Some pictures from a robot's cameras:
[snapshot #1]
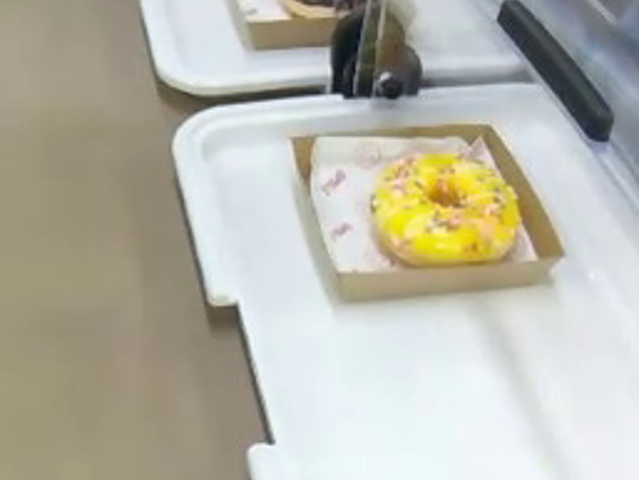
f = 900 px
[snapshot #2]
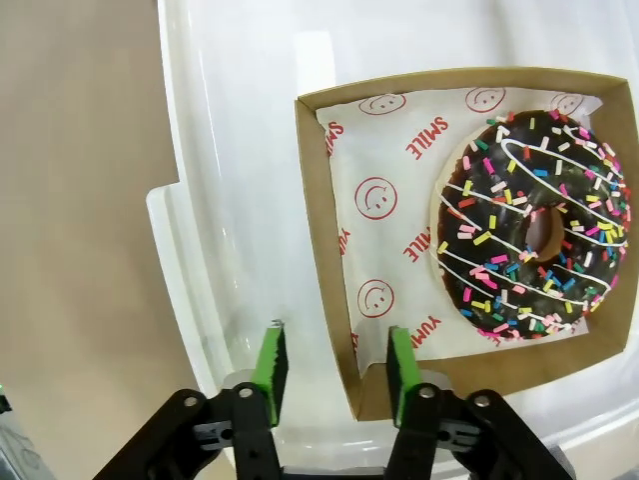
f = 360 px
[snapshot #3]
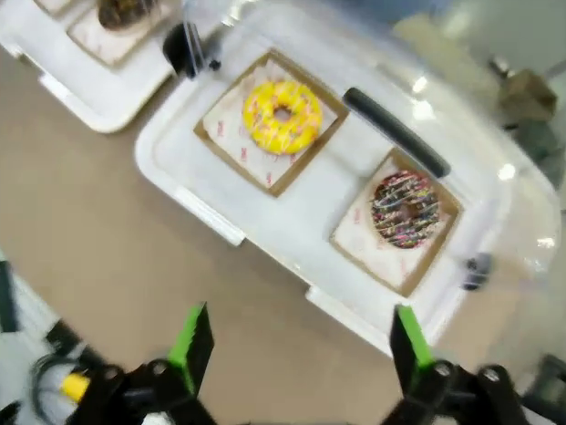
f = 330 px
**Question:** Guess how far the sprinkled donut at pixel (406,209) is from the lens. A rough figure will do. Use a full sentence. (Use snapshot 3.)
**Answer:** The picture puts the sprinkled donut at pixel (406,209) at a depth of 15 inches.

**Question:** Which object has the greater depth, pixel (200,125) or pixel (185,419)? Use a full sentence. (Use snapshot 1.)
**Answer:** As for pixel (200,125) and pixel (185,419), the farther away is pixel (200,125).

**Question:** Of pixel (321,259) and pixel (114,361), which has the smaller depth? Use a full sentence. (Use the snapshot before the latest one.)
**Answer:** Comparing pixel (321,259) with pixel (114,361), the nearer to the camera is pixel (321,259).

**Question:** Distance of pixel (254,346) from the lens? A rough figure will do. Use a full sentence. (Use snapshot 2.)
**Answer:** Seen from the camera, pixel (254,346) lies at a depth of 7 inches.

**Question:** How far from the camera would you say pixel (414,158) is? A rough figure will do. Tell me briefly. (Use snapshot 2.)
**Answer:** Pixel (414,158) appears at a camera distance of 6 inches.

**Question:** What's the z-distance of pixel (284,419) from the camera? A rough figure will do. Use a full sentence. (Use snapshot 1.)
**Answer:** The distance from the camera to pixel (284,419) comes out to 18 inches.

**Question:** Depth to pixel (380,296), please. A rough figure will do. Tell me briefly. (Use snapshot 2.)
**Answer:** The picture puts pixel (380,296) at a depth of 6 inches.

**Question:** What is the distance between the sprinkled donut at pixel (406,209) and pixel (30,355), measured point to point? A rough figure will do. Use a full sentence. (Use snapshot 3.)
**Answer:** The direct distance between the sprinkled donut at pixel (406,209) and pixel (30,355) works out to 29 inches.

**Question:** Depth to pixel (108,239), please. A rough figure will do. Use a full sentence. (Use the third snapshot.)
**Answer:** The estimated depth of pixel (108,239) from the camera is 15 inches.

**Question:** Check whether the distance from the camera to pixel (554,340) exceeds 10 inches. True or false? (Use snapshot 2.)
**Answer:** False

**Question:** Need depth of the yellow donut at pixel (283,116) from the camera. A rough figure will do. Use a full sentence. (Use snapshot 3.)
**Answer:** The distance from the camera to the yellow donut at pixel (283,116) is 16 inches.

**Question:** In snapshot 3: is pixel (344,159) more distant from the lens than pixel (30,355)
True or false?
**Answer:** False

